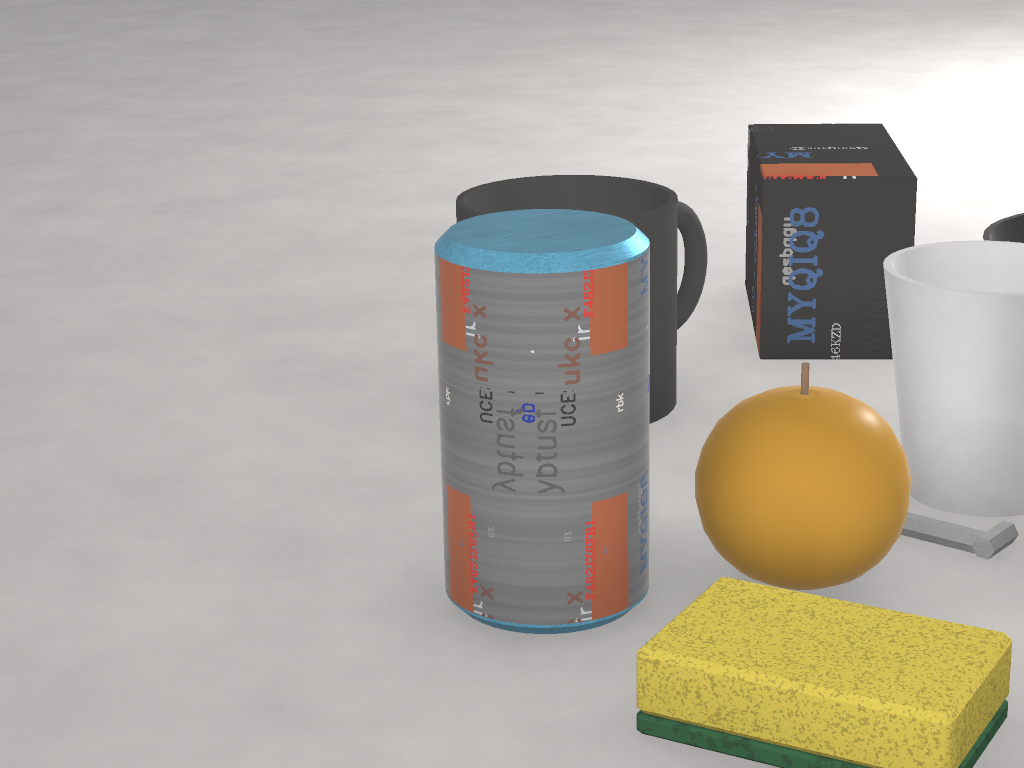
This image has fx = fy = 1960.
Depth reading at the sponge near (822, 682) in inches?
The depth is 20.3 inches.
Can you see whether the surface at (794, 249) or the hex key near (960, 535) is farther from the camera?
That's the surface at (794, 249).
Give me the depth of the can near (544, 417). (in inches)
Approximately 22.9 inches.
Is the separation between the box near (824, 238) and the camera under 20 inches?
no
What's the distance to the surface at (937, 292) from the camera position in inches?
26.2 inches or so.
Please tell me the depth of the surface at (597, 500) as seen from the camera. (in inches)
23.4 inches or so.
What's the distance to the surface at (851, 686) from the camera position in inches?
Roughly 20.2 inches.
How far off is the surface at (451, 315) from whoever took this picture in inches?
The surface at (451, 315) sits about 23.2 inches away.
